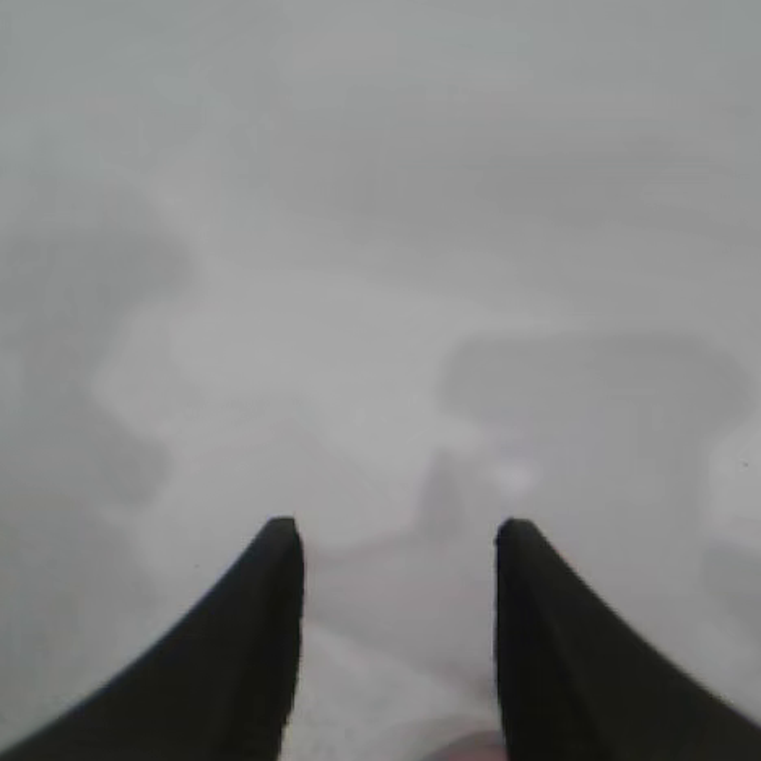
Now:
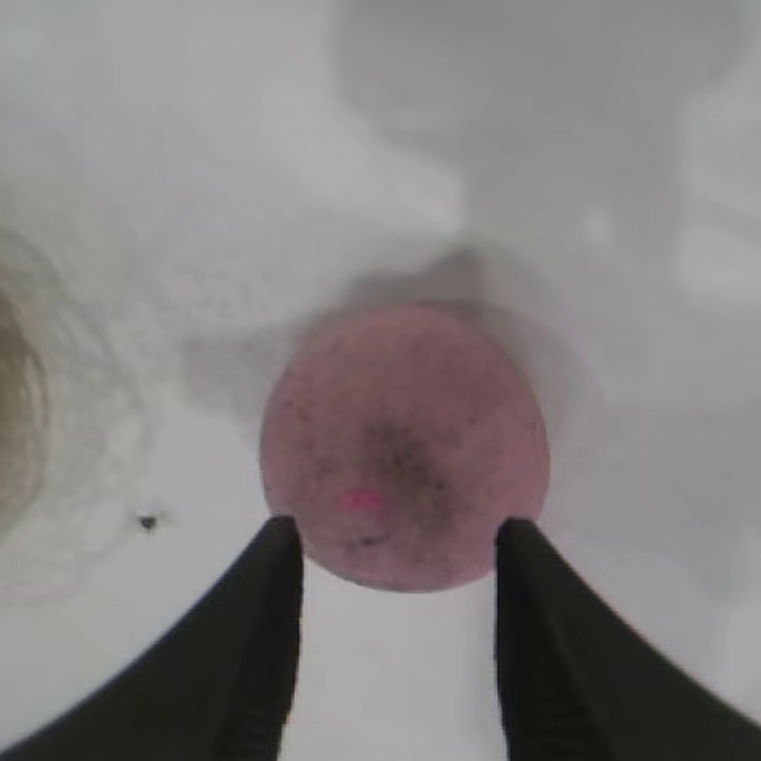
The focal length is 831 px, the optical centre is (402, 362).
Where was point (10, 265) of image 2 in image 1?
hidden
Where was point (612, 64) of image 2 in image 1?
[636, 543]
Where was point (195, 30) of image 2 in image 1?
[321, 524]
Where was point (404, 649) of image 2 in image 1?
out of view
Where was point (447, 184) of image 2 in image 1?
hidden
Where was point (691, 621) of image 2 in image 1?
out of view
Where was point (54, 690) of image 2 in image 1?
out of view
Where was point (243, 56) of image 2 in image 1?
[356, 542]
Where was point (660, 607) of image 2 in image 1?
out of view
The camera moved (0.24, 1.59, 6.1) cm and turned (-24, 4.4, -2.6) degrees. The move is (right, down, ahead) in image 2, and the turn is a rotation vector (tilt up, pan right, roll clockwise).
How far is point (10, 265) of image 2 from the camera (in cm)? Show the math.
In image 1: hidden, so can't triangulate
Depth ≈ 21.5 cm
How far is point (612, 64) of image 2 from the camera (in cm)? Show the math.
In image 1: (636, 543)
Lens distortion: small
Corrected for the turn = (636, 543) rotated by (24, -4.4, 2.6) degrees = (566, 198)
Parallax in y = 198 − 64 = 134 px
Pixels from centre = 198 − 362 = -164 px
Depth = (focal length × move down − pixels from centre × move ahead) ÷ parallax = (831 × 1.59 − (-164) × 6.1) ÷ 134 = (1321.29 − (-1000.4)) ÷ 134 = 2321.69 ÷ 134 = 17.3 cm
